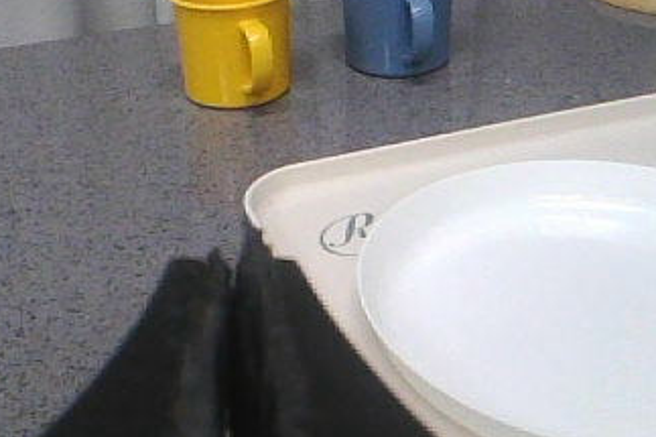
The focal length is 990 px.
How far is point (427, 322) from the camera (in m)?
0.40
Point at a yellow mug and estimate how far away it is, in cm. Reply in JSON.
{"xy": [232, 11], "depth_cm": 57.6}
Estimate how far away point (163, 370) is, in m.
0.09
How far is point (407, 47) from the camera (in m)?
0.63
